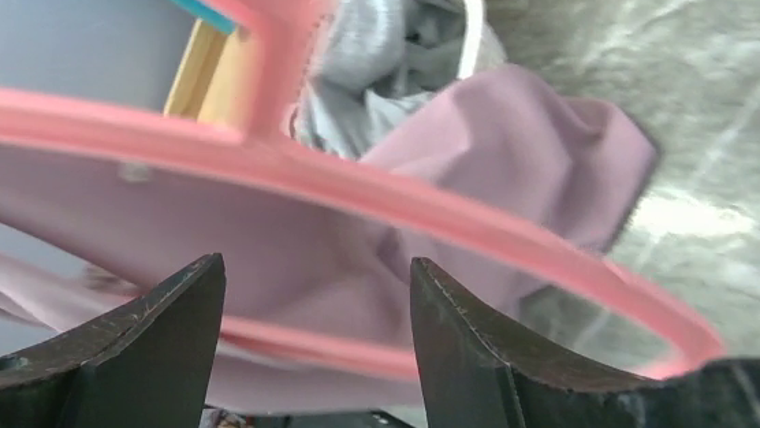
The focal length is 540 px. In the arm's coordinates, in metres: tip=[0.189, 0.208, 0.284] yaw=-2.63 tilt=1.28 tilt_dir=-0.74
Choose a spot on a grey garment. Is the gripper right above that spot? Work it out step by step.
Grey garment: pixel (394, 52)
Going straight down, the gripper lands at: (655, 315)
Gap right in the image ≈ -0.119 m
Gap up in the image ≈ 0.196 m
Image right, in the arm's axes = (cos(yaw), sin(yaw)) = (cos(-2.63), sin(-2.63)) = (-0.872, -0.490)
Image up, in the arm's axes = (-sin(yaw), cos(yaw)) = (0.490, -0.872)
Move = gap right * image right + gap up * image up = -0.119 * (-0.872, -0.490) + 0.196 * (0.490, -0.872) = (0.200, -0.113) m
Goal = tip + move = (0.189, 0.208) + (0.200, -0.113) = (0.389, 0.095) m
Distance to move = sqrt(0.200^2 + (-0.113)^2) = 0.230 m
Lined up (within 0.02 m)? 0.230 >= 0.02, so no
